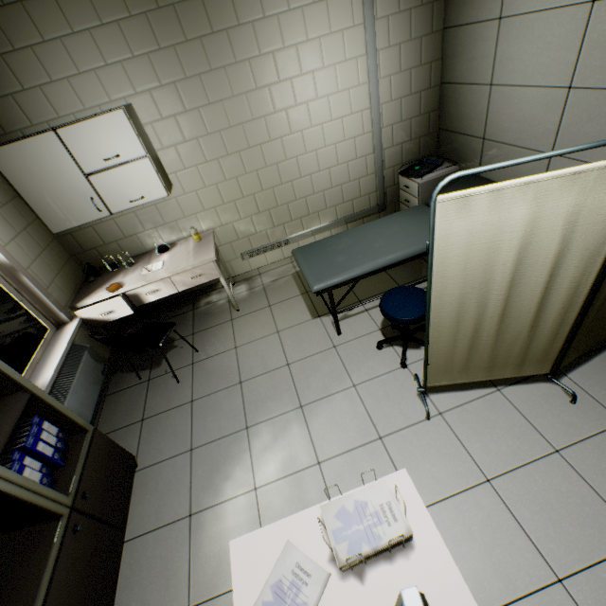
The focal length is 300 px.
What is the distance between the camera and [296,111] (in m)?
3.35

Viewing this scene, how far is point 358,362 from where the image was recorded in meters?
2.86

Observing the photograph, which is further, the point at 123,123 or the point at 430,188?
the point at 430,188

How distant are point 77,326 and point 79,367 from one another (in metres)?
0.47

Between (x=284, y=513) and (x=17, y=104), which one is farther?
(x=17, y=104)

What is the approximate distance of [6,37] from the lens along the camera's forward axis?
8.15 ft

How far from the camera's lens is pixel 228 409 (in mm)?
2803

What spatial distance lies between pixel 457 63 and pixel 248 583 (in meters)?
4.59

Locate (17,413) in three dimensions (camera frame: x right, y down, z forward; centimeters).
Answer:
(-163, 63, 173)

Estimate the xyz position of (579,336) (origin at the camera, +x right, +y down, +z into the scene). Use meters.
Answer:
(1.87, 0.23, 2.04)

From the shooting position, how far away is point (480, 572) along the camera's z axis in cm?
165

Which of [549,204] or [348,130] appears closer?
[549,204]

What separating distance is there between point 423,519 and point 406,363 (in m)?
1.65

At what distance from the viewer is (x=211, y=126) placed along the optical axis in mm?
3219

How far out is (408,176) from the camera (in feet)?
11.8

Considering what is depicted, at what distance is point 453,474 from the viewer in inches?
79.4

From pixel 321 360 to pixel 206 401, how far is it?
1.18 meters

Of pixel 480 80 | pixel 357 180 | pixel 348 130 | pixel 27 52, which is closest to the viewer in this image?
pixel 27 52

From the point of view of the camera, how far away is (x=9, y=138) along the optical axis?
285 centimetres

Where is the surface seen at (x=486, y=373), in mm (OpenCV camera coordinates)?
(1345, 518, 2225)

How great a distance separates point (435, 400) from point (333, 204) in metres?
2.78

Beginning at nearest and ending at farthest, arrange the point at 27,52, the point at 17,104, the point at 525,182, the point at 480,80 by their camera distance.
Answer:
the point at 525,182 → the point at 27,52 → the point at 17,104 → the point at 480,80

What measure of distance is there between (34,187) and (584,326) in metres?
4.52
